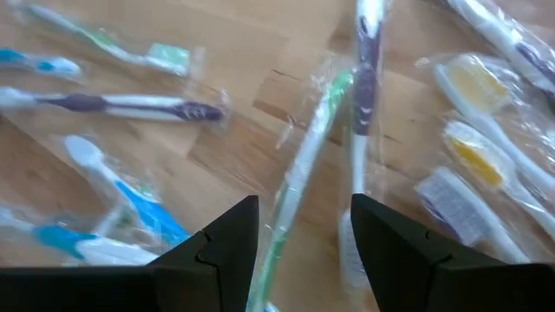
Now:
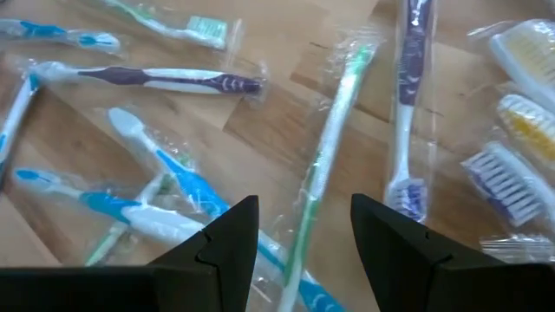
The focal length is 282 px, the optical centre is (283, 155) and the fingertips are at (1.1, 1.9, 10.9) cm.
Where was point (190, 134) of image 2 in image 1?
[152, 163]
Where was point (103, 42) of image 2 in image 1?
[63, 68]
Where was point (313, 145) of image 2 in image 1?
[280, 172]
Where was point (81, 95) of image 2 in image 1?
[37, 123]
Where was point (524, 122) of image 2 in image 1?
[465, 149]
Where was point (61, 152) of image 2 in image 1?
[13, 182]
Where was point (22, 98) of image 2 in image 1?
out of view
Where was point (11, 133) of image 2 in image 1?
out of view
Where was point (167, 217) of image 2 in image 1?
[125, 251]
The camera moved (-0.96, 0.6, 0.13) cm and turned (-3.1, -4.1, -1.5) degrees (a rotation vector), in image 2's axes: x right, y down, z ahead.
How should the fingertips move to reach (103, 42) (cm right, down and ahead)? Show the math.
Same point in image 1: (63, 68)
Lens distortion: small, but the shift is too small to rely on once the turn is undone
Depth: about 20.3 cm
Right of the camera: about -13.1 cm
Down from the camera: about -8.3 cm
From the fingertips = (right, down, depth) - fingertips = (-13.1, -8.3, 20.3) - (1.1, 1.9, 10.9) = (-14.2, -10.2, 9.4) cm
Between the fingers? no
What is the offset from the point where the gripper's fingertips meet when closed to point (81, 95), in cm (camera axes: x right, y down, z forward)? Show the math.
Same point in image 1: (37, 123)
Lens distortion: small
Without the rotation = (37, 123) rotated by (3.1, 4.1, 1.5) degrees = (70, 104)
Parallax in x = 70 - 81 = -11 px
Pixels from centre = 70 - 283 = -213 px
Depth = (focal length * move right - pixels from centre * move ahead) / parallax = (282 * (-0.96) - (-213) * 0.13) / (-11) = (-270.72 - (-27.69)) / (-11) = -243.03 / (-11) = 22.1 cm
Right of the camera: about -16.1 cm
Down from the camera: about -4.8 cm
From the fingertips = (right, down, depth) - fingertips = (-16.1, -4.8, 22.1) - (1.1, 1.9, 10.9) = (-17.2, -6.7, 11.2) cm
Between the fingers? no
